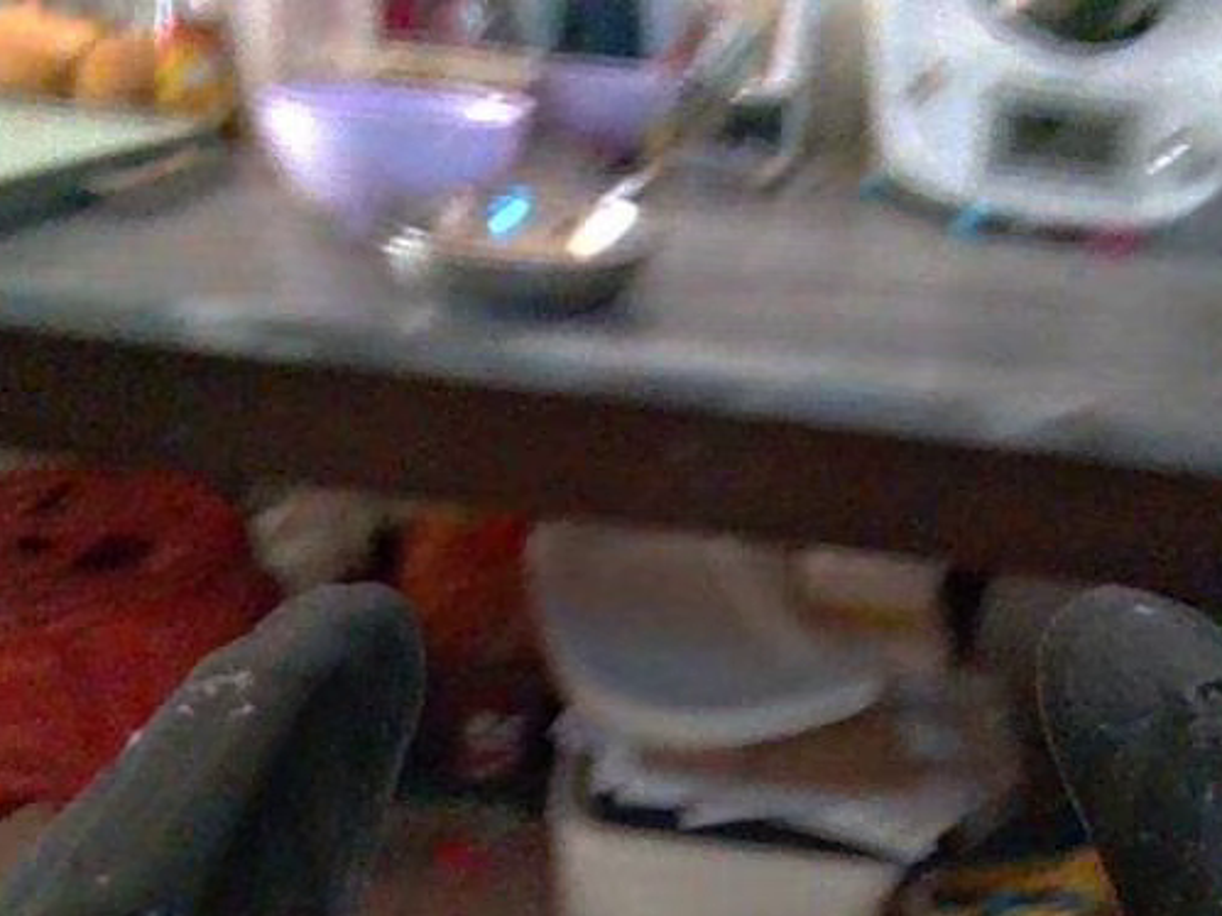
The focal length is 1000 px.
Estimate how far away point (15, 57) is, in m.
0.689
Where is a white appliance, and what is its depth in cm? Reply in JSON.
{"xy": [1198, 121], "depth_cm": 71.4}
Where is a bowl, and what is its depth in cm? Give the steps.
Location: (373, 153)
Opposite edges: (273, 159), (517, 159)
Span in the image = 517 - 273 = 244 px
Actual span ~ 12.6 cm
Distance from the camera = focal length * actual span / span in the image = 1000 * 12.6 / 244 = 51.6 cm
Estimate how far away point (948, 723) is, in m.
0.961
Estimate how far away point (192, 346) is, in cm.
41.1
